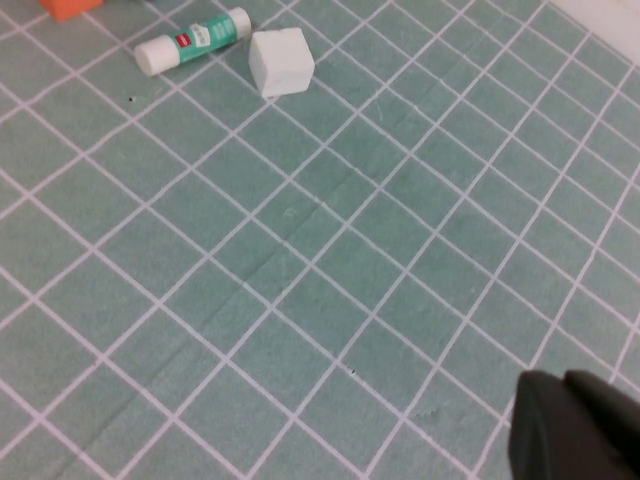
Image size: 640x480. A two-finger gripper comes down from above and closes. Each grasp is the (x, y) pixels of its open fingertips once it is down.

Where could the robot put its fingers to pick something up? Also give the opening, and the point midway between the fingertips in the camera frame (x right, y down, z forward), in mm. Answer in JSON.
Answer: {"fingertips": [[230, 52], [324, 89]], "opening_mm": 69, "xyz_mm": [-24, -124, 423]}

